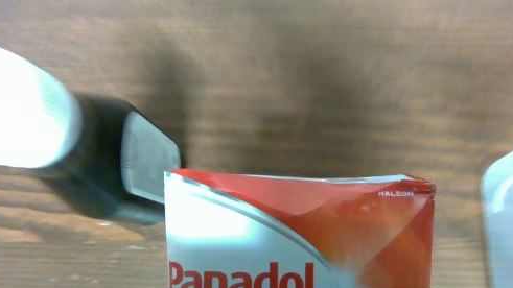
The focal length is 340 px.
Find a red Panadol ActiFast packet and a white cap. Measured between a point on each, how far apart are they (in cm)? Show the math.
Red Panadol ActiFast packet: at (299, 252), depth ≈ 7.8 cm
White cap: at (18, 115), depth ≈ 8.8 cm
Difference across the image ≈ 8.1 cm
Depth difference = 8.8 - 7.8 = 1.0 cm
Distance = sqrt(difference across the image^2 + depth difference^2) = sqrt(8.1^2 + 1.0^2) = 8.2 cm
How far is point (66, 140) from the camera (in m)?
0.10
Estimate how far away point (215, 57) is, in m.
0.21
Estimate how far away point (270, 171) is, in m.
0.19
